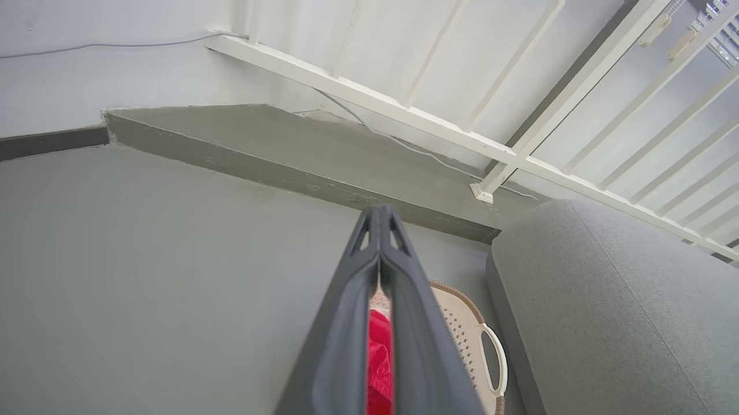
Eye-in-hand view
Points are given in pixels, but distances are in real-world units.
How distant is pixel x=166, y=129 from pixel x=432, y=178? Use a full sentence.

In the real scene, pixel x=432, y=178 and pixel x=166, y=129 are separated by 28.1 in, point to point.

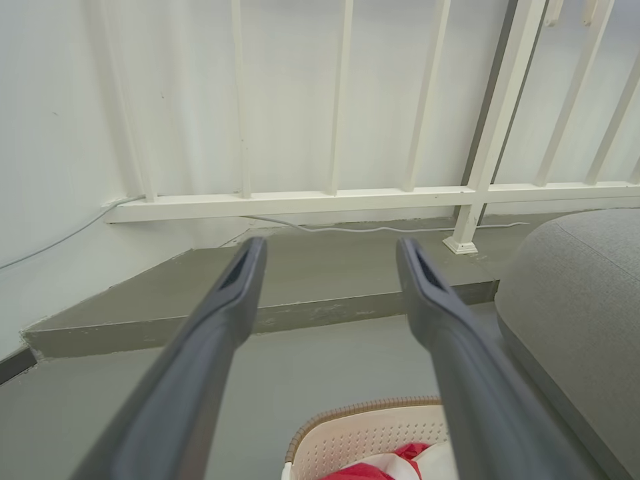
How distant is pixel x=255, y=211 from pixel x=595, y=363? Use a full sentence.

In the real scene, pixel x=595, y=363 and pixel x=255, y=211 are separated by 25.3 in, point to point.

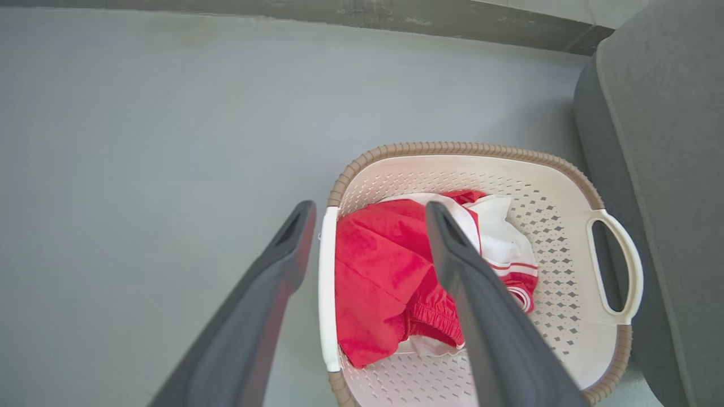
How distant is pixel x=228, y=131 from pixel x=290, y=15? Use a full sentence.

In the real scene, pixel x=290, y=15 and pixel x=228, y=131 are separated by 7.9 in, point to point.

